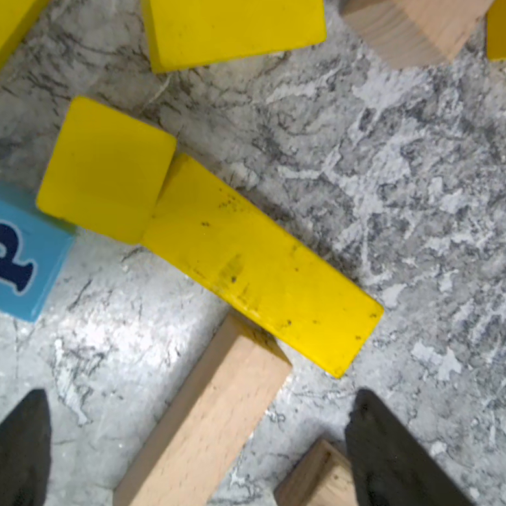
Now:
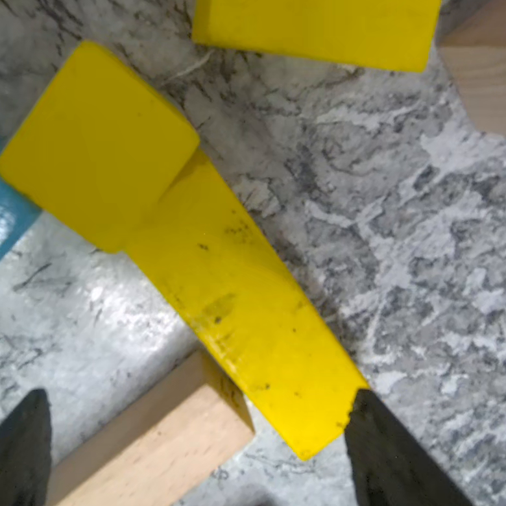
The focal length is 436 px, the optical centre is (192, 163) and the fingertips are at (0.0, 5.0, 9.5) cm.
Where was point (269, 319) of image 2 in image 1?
[274, 266]
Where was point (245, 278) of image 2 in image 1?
[245, 238]
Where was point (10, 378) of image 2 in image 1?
[84, 385]
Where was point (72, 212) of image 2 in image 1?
[100, 222]
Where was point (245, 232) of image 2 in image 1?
[234, 203]
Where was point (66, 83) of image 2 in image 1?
[70, 130]
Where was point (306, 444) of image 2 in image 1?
[337, 362]
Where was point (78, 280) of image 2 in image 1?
[117, 287]
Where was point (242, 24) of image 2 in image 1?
[184, 48]
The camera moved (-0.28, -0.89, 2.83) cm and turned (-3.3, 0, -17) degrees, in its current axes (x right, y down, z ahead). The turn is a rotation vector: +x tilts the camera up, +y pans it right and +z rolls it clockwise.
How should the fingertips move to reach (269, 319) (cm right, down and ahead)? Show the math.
Same point in image 1: (274, 266)
Lens distortion: small
Corrected for the turn = (274, 266) rotated by (3.3, 0, 17) degrees = (243, 259)
Parallax in y = 259 - 319 = -60 px
Pixels from centre = 259 - 163 = 96 px
Depth = (focal length * move down - pixels from centre * move ahead) / parallax = (436 * (-0.89) - 96 * 2.83) / (-60) = (-388.04 - 271.68) / (-60) = -659.72 / (-60) = 11.0 cm
Right of the camera ≈ 1.9 cm
Down from the camera ≈ 3.7 cm
From the fingertips = (right, down, depth) - fingertips = (1.9, 3.7, 11.0) - (0.0, 5.0, 9.5) = (1.9, -1.3, 1.5) cm
Is that point where the fingertips would close? no
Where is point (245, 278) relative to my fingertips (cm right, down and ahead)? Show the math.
Same point in image 1: (245, 238)
Lens distortion: small
Corrected for the turn = (245, 238) rotated by (3.3, 0, 17) degrees = (224, 225)
Parallax in y = 225 - 278 = -53 px
Pixels from centre = 225 - 163 = 62 px
Depth = (focal length * move down - pixels from centre * move ahead) / parallax = (436 * (-0.89) - 62 * 2.83) / (-53) = (-388.04 - 175.46) / (-53) = -563.5 / (-53) = 10.6 cm
Right of the camera ≈ 1.3 cm
Down from the camera ≈ 2.6 cm
From the fingertips = (right, down, depth) - fingertips = (1.3, 2.6, 10.6) - (0.0, 5.0, 9.5) = (1.3, -2.4, 1.1) cm
Is that point where the fingertips would close? no
